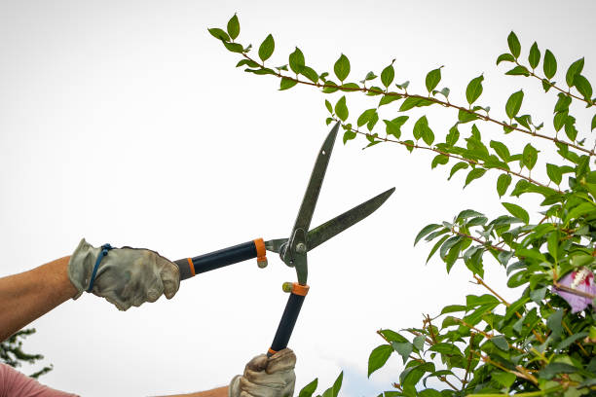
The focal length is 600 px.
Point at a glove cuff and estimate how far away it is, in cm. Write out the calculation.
Location: (82, 266)
Edge pixels: (75, 299), (87, 242)
Apparent span = sqrt((87 - 75)^2 + (299 - 242)^2) = 58 px
True span ≈ 9.2 cm
Depth = focal length * true span / apparent span = 600 * 9.2 / 58 = 95.2 cm
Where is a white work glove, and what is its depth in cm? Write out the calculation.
Location: (124, 274)
Edge pixels: (68, 267), (179, 282)
Apparent span = sqrt((179 - 68)^2 + (282 - 267)^2) = 112 px
True span ≈ 18.6 cm
Depth = focal length * true span / apparent span = 600 * 18.6 / 112 = 99.6 cm
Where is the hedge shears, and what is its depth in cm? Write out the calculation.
Location: (291, 243)
Edge pixels: (186, 278), (391, 189)
Apparent span = sqrt((391 - 186)^2 + (278 - 189)^2) = 223 px
True span ≈ 39.3 cm
Depth = focal length * true span / apparent span = 600 * 39.3 / 223 = 105.7 cm
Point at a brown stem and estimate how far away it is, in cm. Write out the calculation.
Location: (438, 102)
Edge pixels: (242, 55), (593, 152)
Apparent span = sqrt((593 - 242)^2 + (152 - 55)^2) = 364 px
True span ≈ 56.6 cm
Depth = focal length * true span / apparent span = 600 * 56.6 / 364 = 93.3 cm
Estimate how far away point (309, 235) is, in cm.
107.7
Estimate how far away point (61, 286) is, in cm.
93.7
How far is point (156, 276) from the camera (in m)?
1.015
